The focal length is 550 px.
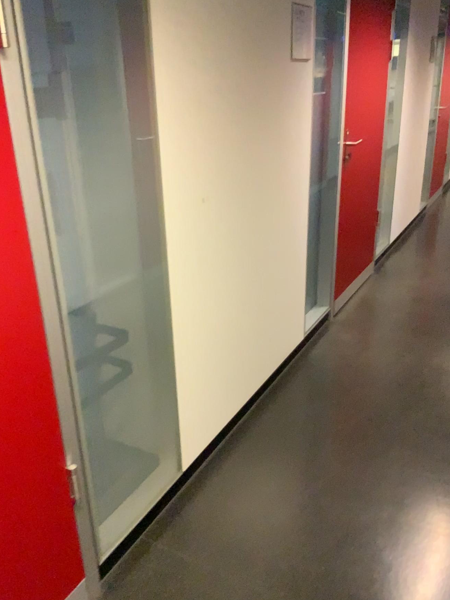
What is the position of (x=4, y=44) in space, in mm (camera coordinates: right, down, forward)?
(-440, -510, 1099)

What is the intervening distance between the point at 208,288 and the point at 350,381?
1129 mm

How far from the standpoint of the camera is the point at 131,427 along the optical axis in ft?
5.70

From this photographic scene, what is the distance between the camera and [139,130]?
1.62m

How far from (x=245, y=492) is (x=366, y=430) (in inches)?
25.7

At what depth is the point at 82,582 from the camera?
160 cm

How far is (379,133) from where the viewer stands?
152 inches

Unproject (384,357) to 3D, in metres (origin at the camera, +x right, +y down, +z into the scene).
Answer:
(0.86, 0.31, 3.01)

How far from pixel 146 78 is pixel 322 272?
186cm

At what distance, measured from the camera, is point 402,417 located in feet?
8.14

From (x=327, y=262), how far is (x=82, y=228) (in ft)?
6.75

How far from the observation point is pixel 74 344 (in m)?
1.41

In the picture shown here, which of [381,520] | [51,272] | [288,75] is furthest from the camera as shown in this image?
[288,75]

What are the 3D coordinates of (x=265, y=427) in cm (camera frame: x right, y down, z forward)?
(18, 56, 244)

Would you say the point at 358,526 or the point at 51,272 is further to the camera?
the point at 358,526

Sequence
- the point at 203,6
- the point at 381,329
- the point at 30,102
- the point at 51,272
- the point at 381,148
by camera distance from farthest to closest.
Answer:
the point at 381,148 → the point at 381,329 → the point at 203,6 → the point at 51,272 → the point at 30,102

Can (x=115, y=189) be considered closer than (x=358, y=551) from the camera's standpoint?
Yes

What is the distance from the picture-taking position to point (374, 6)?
3.27 meters

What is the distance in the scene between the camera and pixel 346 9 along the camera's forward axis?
2.86 m

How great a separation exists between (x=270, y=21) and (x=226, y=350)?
127 centimetres

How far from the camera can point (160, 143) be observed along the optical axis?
1.63 m

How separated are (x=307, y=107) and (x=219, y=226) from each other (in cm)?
93

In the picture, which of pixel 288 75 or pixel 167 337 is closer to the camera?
pixel 167 337
